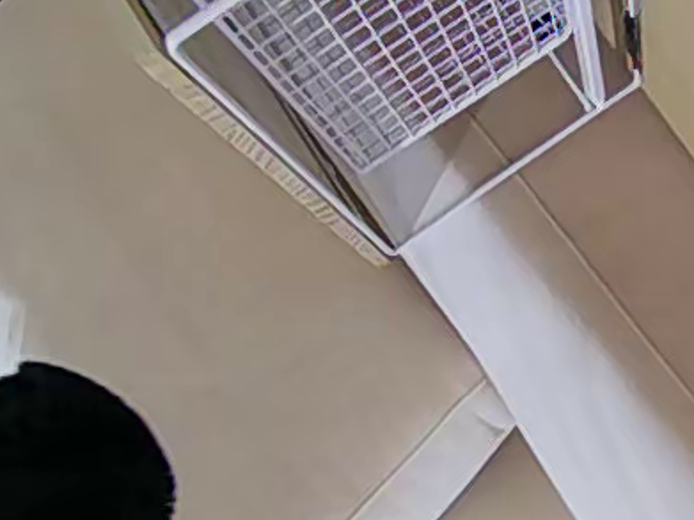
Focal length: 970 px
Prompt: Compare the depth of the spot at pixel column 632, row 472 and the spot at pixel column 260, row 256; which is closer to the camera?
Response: The nearer one is the spot at pixel column 632, row 472.

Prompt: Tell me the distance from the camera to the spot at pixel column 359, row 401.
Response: 55.1 centimeters, roughly.

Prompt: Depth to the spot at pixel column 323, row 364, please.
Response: That's 55.9 centimeters.

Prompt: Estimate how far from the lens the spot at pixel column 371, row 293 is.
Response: The spot at pixel column 371, row 293 sits about 56.6 centimeters away.

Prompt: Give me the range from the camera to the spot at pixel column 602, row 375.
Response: 49.5 centimeters from the camera.

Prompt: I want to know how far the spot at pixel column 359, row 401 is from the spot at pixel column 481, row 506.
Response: That's roughly 9.1 centimeters.

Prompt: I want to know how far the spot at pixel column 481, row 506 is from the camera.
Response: 52.2 centimeters or so.

